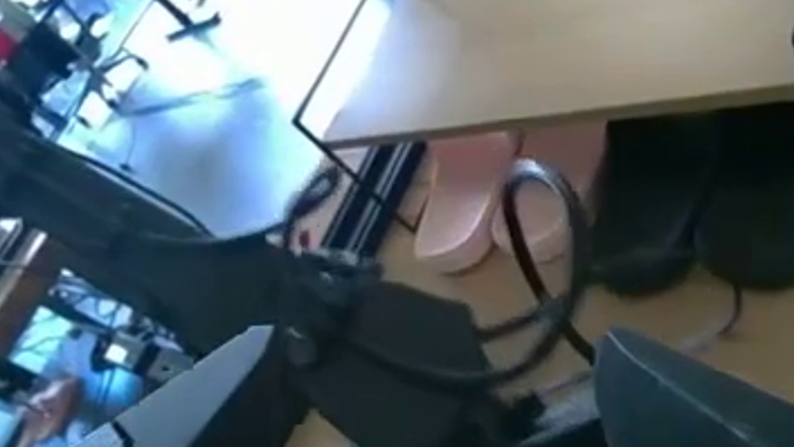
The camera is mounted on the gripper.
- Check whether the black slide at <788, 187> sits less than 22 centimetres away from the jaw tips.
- No.
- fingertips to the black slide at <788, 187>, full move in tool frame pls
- 24.7 centimetres right, 8.1 centimetres down and 35.1 centimetres forward.
